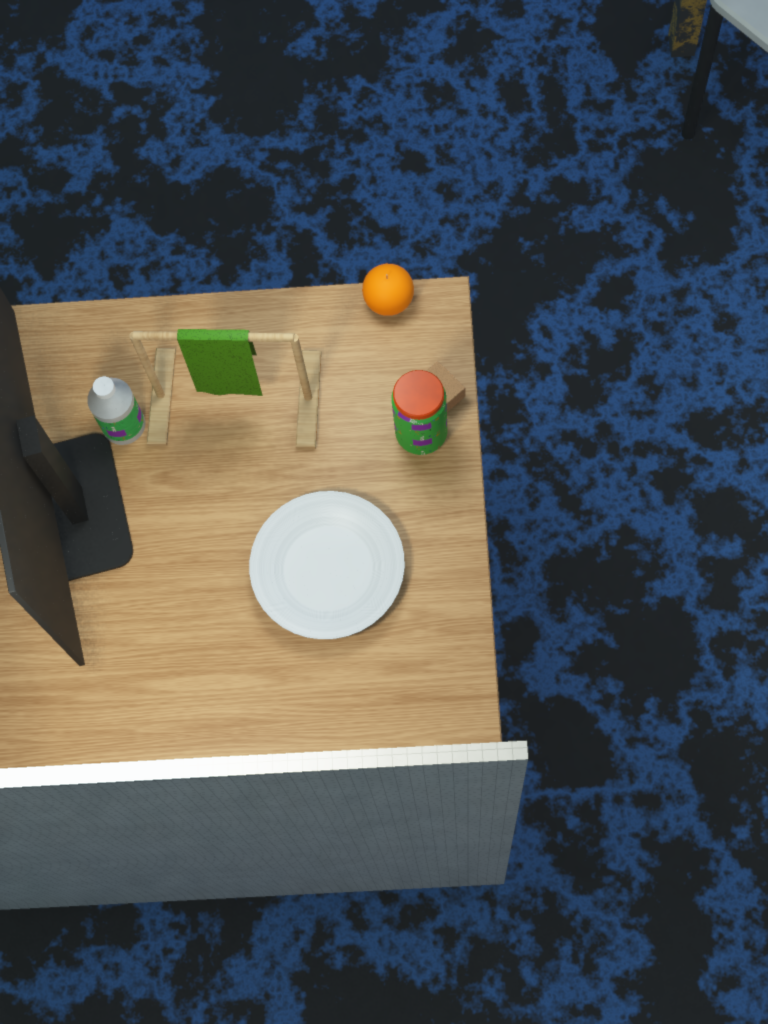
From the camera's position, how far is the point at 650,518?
9.855 feet

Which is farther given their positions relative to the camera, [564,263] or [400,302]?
[564,263]

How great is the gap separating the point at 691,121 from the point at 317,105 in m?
0.803

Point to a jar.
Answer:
[419,412]

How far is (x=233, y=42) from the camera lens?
11.260ft

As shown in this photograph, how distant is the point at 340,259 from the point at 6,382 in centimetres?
128.5

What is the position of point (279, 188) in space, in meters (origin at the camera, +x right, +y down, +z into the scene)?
(-0.223, -0.692, 3.299)

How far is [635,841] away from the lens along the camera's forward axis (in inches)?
110.08

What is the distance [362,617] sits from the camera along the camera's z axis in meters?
2.215

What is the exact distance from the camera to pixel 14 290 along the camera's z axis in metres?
3.247

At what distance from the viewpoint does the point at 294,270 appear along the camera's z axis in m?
3.229

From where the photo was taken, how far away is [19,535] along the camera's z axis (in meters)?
1.884

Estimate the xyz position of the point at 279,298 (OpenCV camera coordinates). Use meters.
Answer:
(-0.164, -0.334, 2.415)

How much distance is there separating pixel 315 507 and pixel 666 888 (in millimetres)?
1035

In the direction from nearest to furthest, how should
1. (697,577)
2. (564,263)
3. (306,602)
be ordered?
1. (306,602)
2. (697,577)
3. (564,263)

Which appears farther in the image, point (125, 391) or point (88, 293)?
point (88, 293)

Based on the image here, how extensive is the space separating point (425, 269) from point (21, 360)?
118.9 centimetres

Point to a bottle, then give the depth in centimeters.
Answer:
(116, 410), 224.6 centimeters

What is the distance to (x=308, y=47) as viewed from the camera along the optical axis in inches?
134.54
